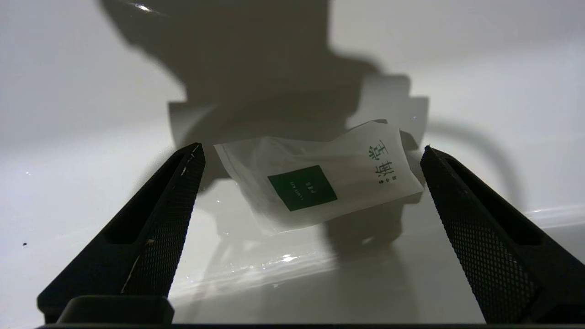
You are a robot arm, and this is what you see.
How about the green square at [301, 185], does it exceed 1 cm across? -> Yes
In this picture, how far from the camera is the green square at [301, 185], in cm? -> 14.8
